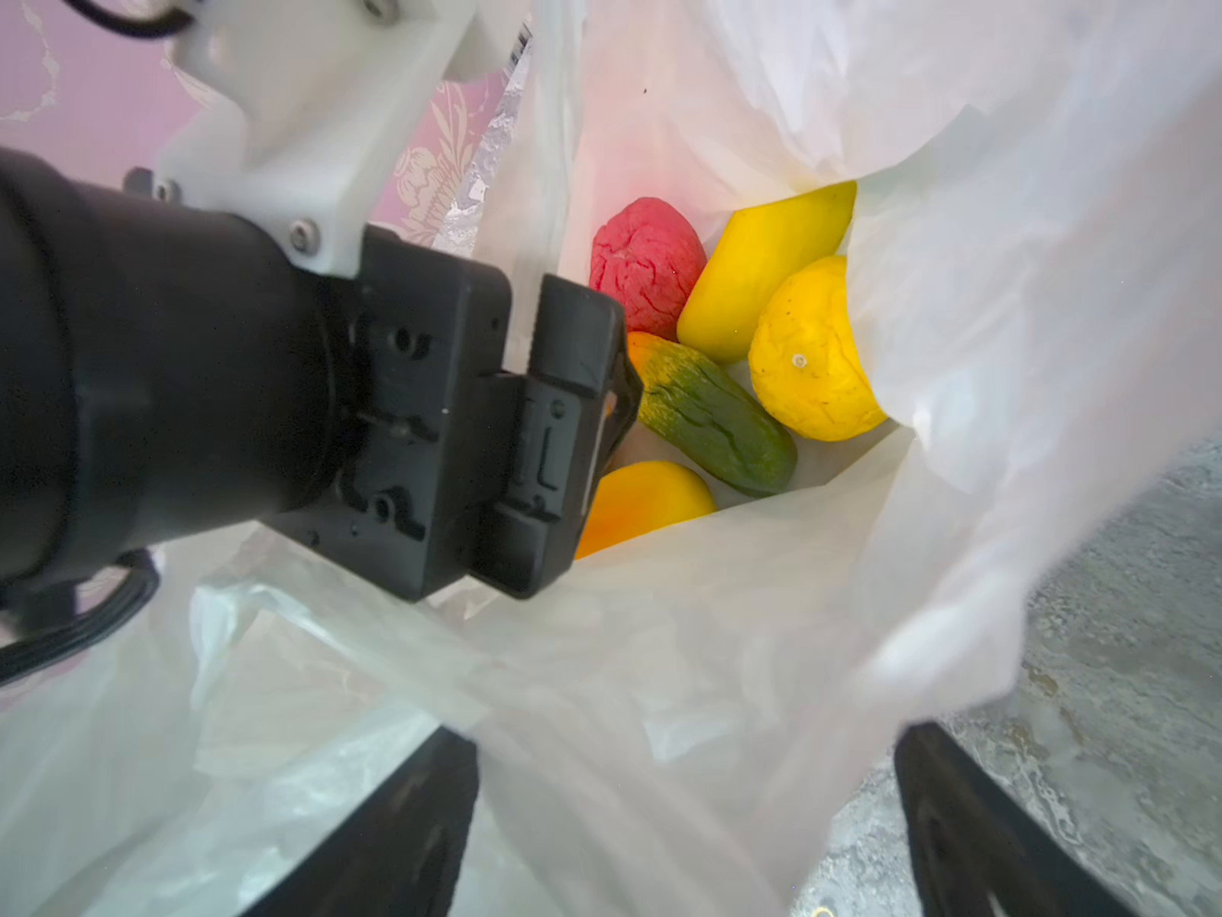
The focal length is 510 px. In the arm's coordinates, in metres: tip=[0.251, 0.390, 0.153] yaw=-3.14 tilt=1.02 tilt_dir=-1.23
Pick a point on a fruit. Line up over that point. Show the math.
Fruit: at (807, 374)
Going straight down, the gripper lands at: (843, 732)
Offset right in the picture ≈ 0.017 m, ignoring height (the point only appears left of the landing spot because of the viewpoint)
Offset up in the picture ≈ 0.114 m
Picture right, in the arm's axes = (cos(yaw), sin(yaw)) = (cos(-3.14), sin(-3.14)) = (-1.000, -0.002)
Picture up, in the arm's axes = (-sin(yaw), cos(yaw)) = (0.002, -1.000)
Move = offset right × picture right + offset up × picture up = 0.017 × (-1.000, -0.002) + 0.114 × (0.002, -1.000) = (-0.017, -0.114) m
Target = tip + move = (0.251, 0.390) + (-0.017, -0.114) = (0.234, 0.276) m
Length of the move = √((-0.017)² + (-0.114)²) = 0.115 m
Lined up already (within 0.02 m)? 0.115 ≥ 0.02, so no
